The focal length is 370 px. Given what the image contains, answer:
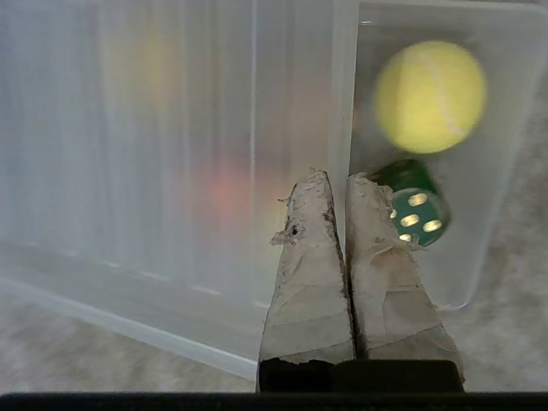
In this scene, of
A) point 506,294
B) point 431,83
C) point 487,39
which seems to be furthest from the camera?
point 506,294

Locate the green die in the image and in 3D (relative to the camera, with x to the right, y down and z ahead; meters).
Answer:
(415, 210), at (0.095, 0.004, 0.240)

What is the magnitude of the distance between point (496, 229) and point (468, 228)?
2.3 cm

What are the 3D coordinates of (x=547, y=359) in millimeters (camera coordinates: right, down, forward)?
(261, 147, 328)

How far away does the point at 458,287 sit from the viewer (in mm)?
316

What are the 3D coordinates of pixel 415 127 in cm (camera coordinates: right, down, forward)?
(8.6, -4.8, 21.9)

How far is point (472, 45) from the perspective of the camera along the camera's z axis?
9.61 inches

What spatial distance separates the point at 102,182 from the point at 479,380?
1.280 ft

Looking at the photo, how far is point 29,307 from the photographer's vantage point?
40.9cm

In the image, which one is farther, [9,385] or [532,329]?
[9,385]

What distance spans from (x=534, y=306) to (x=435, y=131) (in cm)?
21.3

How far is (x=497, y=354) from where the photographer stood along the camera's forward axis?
335 mm

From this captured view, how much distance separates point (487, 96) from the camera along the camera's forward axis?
0.255m

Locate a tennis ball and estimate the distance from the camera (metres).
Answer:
(430, 96), 0.209 metres

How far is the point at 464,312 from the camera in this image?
0.324m

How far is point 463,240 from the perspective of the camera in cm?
29.9

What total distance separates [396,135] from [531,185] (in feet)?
0.449

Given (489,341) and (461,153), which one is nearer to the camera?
(461,153)

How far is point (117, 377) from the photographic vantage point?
421 millimetres
